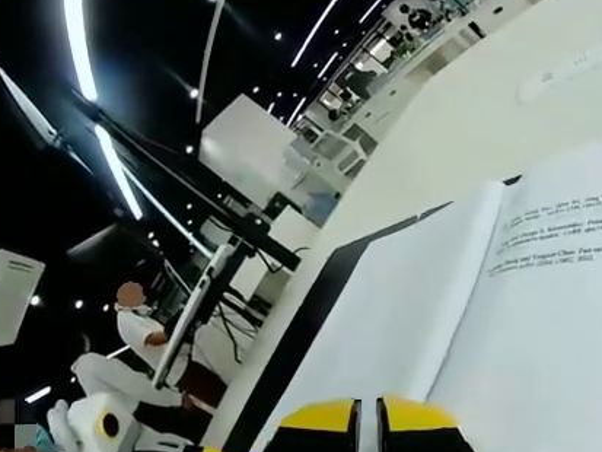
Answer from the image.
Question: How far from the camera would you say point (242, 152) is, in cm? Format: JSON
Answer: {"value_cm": 441.0}

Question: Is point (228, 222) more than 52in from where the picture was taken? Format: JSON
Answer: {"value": false}

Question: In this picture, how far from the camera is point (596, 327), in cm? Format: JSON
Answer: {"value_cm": 6.0}

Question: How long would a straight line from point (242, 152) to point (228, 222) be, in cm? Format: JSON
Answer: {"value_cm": 400.8}

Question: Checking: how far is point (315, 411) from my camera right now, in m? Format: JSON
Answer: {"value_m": 0.088}

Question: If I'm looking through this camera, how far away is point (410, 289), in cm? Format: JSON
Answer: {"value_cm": 18.9}

